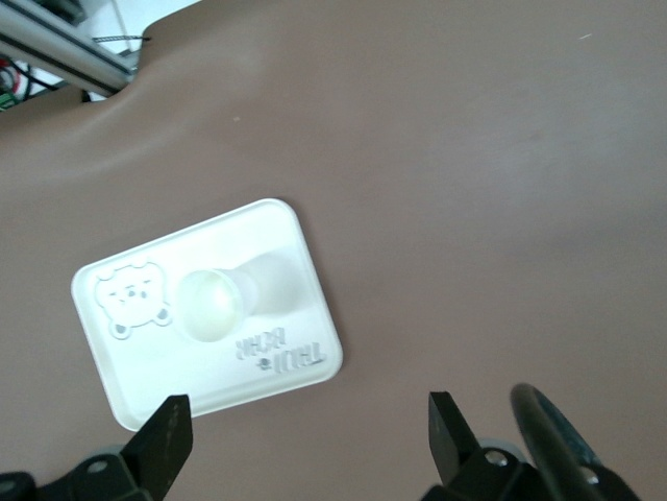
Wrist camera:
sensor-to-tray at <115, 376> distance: 51.7 centimeters.
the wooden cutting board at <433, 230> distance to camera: Not in the image.
